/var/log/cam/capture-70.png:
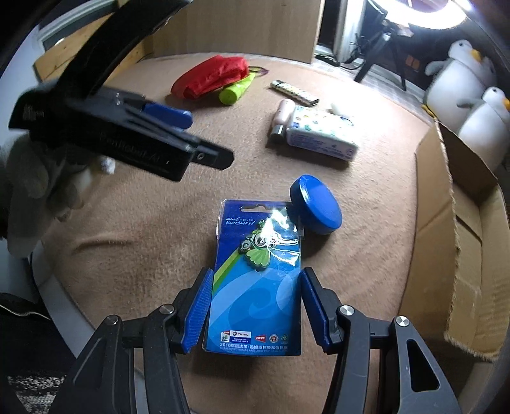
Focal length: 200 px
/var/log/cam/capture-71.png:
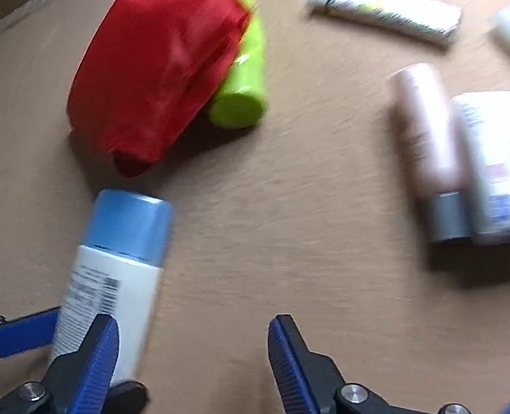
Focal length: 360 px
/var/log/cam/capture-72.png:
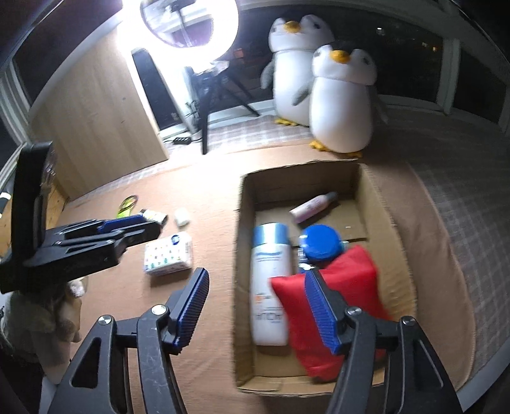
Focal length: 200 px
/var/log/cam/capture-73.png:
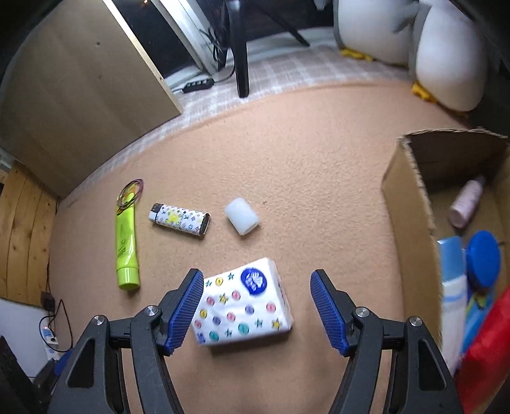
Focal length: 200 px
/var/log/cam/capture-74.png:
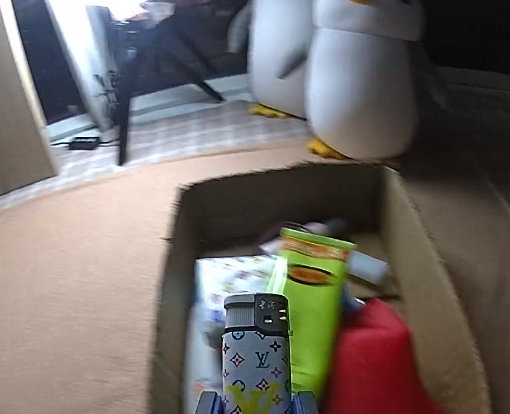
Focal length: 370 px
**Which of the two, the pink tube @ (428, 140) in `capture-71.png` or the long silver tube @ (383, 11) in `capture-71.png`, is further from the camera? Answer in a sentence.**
Comparing how far the pink tube @ (428, 140) in `capture-71.png` and the long silver tube @ (383, 11) in `capture-71.png` are from the camera, the farther is the long silver tube.

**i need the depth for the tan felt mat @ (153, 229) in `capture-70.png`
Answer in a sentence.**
The camera's distance to the tan felt mat @ (153, 229) in `capture-70.png` comes out to 16.0cm.

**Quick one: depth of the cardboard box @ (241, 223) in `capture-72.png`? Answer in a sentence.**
From the lens, the cardboard box @ (241, 223) in `capture-72.png` is about 23.5cm away.

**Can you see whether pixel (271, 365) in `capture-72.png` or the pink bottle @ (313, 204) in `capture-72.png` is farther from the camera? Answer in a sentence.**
Seen from the camera, of pixel (271, 365) in `capture-72.png` and the pink bottle @ (313, 204) in `capture-72.png` the further one is the pink bottle @ (313, 204) in `capture-72.png`.

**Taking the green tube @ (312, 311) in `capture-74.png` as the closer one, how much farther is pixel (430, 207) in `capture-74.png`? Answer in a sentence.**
Relative to the camera, pixel (430, 207) in `capture-74.png` is deeper than the green tube @ (312, 311) in `capture-74.png` by 15.0cm.

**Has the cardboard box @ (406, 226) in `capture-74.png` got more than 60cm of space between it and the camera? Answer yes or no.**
no

